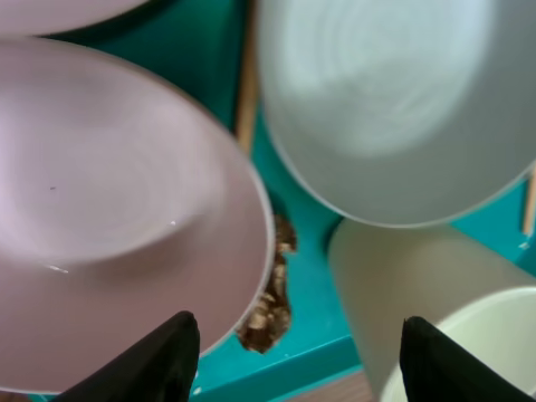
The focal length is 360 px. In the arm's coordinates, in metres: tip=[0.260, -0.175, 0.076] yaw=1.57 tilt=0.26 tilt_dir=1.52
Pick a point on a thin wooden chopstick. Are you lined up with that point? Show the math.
Thin wooden chopstick: at (247, 101)
Where the gripper would land: (274, 257)
Offset right in the picture ~ -0.001 m
Offset up in the picture ~ 0.045 m
Picture right, in the arm's axes = (cos(yaw), sin(yaw)) = (cos(1.57), sin(1.57)) = (0.001, 1.000)
Picture up, in the arm's axes = (-sin(yaw), cos(yaw)) = (-1.000, 0.001)
Move = offset right * picture right + offset up * picture up = -0.001 * (0.001, 1.000) + 0.045 * (-1.000, 0.001) = (-0.045, -0.001) m
New position = tip + move = (0.260, -0.175) + (-0.045, -0.001) = (0.215, -0.176) m
Distance to move = sqrt((-0.045)**2 + (-0.001)**2) = 0.045 m
Lined up (within 0.02 m)? 0.045 >= 0.02, so no
